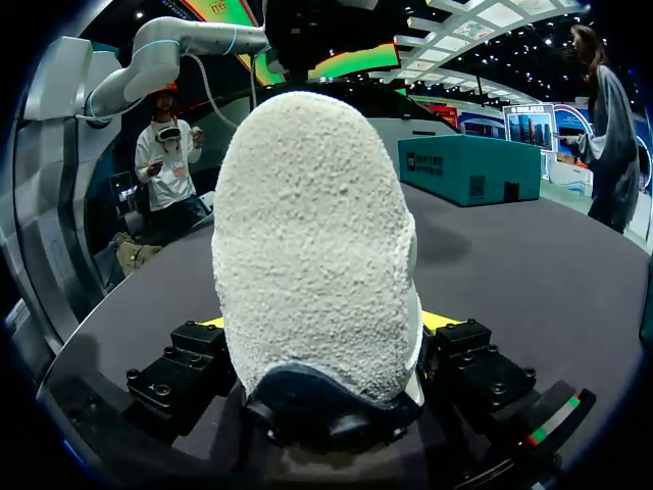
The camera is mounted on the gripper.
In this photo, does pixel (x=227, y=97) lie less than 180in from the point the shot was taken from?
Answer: Yes.
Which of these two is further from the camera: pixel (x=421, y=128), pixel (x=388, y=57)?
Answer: Pixel (x=388, y=57).
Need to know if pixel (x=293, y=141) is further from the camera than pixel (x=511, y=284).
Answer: No.
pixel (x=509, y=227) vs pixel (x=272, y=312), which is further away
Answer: Pixel (x=509, y=227).
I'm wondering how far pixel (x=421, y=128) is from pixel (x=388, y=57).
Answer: Approx. 165.4in.
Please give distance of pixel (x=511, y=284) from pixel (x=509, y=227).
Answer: Approx. 6.6in.
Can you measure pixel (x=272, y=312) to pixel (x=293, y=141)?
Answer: Approx. 1.8in.
